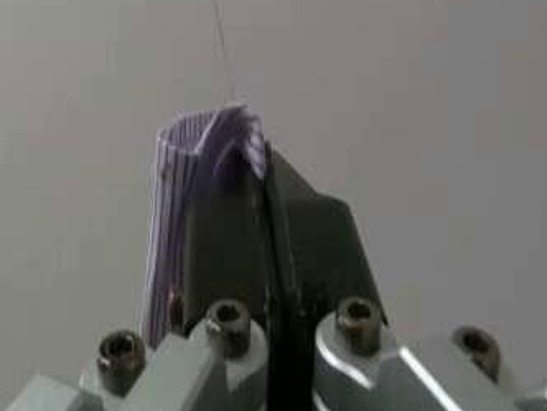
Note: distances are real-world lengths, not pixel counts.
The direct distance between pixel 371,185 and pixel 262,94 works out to 149mm.
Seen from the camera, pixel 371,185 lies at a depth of 584mm.
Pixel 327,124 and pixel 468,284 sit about 188mm from each other.
